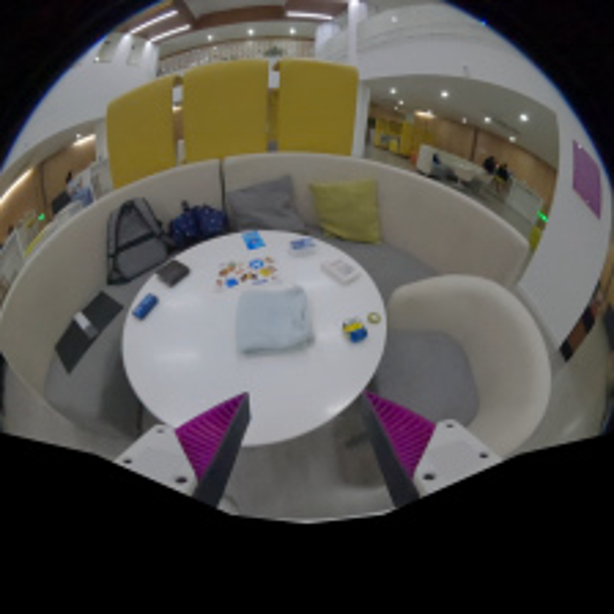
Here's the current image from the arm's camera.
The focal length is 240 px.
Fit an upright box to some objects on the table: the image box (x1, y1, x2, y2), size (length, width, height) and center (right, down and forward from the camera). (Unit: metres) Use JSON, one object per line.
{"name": "blue and yellow object", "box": [343, 318, 367, 343], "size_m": [0.055, 0.051, 0.030], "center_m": [0.122, 0.067, 0.614]}
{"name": "folded light blue cloth", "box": [236, 285, 312, 354], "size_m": [0.197, 0.194, 0.022], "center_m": [-0.092, 0.030, 0.638]}

